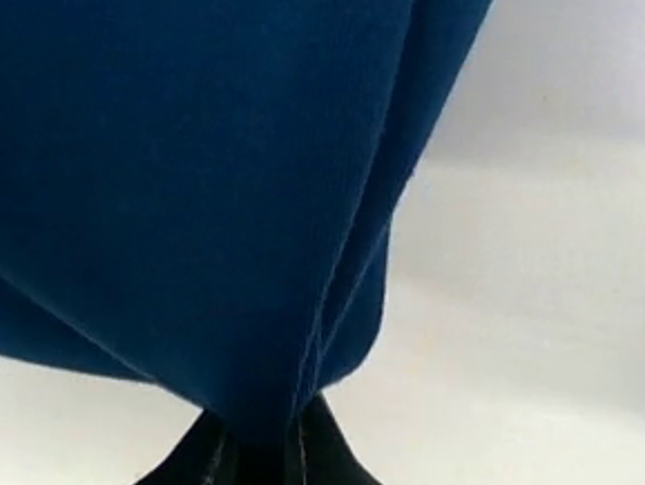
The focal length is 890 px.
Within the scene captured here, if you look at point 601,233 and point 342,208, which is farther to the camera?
point 601,233

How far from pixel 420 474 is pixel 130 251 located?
12.4cm

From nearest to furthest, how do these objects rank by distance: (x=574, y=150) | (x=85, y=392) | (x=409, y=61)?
(x=409, y=61) < (x=574, y=150) < (x=85, y=392)

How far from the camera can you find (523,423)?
237 mm

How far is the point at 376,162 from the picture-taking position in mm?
169

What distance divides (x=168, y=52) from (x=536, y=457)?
0.150 meters

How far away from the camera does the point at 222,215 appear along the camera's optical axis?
0.551 ft

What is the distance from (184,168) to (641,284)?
11.1 centimetres

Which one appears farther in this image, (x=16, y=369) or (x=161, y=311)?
(x=16, y=369)

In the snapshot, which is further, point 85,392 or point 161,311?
point 85,392

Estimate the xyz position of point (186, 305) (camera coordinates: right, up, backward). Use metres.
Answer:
(-0.026, -0.012, -0.170)

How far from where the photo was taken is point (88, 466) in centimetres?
28.4

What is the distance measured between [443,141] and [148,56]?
70mm

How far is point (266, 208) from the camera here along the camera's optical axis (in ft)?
0.547

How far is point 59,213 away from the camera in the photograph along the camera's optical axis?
0.174 metres

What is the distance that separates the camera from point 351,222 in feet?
0.548

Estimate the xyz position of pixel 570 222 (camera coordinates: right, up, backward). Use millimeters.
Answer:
(57, 4, -204)

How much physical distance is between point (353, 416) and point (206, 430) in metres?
0.133

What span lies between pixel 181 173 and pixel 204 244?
0.014 m

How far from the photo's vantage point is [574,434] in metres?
0.235

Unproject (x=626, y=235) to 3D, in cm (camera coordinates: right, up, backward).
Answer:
(6.9, 0.1, -20.2)

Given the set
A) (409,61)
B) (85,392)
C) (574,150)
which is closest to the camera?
(409,61)

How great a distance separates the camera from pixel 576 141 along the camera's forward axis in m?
0.194
